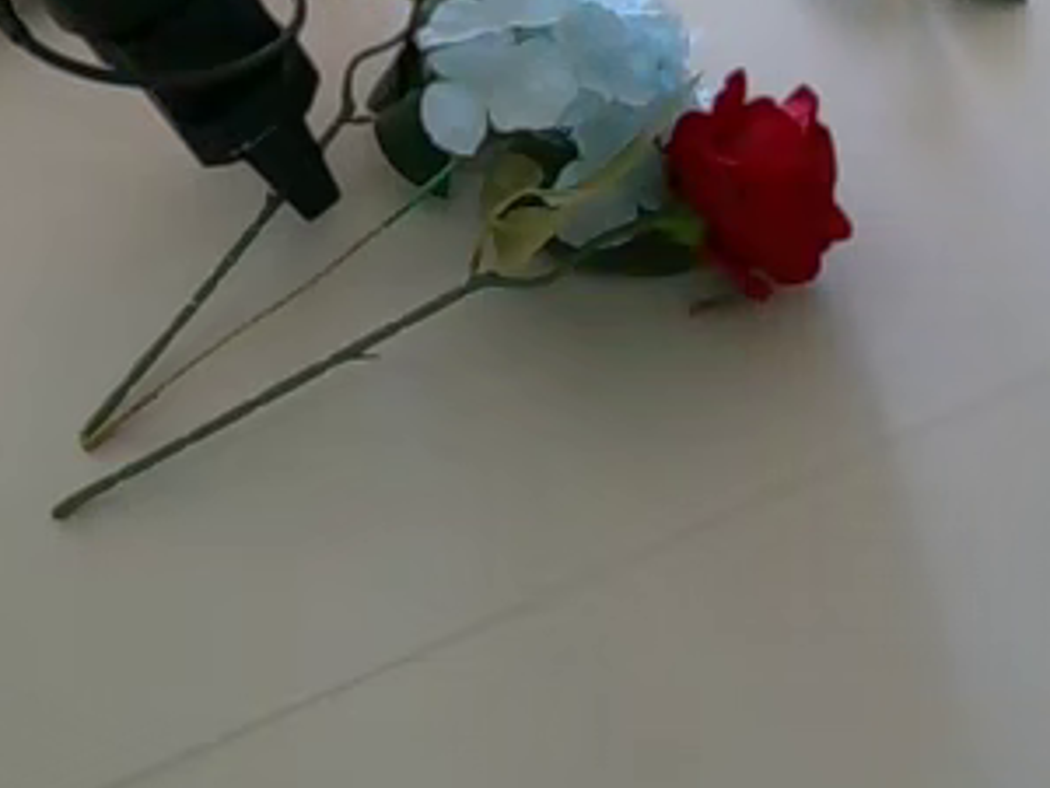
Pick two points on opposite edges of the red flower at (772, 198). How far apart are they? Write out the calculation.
Actual span ≈ 7.9 cm
Endpoints: (722, 96), (812, 278)
Span in the image = √((812 - 722)² + (278 - 96)²) = 203 px
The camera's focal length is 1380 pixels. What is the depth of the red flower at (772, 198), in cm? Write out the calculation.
Depth = focal length · actual span / span in the image = 1380 · 7.9 / 203 = 53.7 cm
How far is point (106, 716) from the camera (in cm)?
49.1
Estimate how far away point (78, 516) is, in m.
0.554
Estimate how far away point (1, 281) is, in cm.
66.0
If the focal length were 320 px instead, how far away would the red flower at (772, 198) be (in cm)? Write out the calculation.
Depth = focal length · actual span / span in the image = 320 · 7.9 / 203 = 12.5 cm
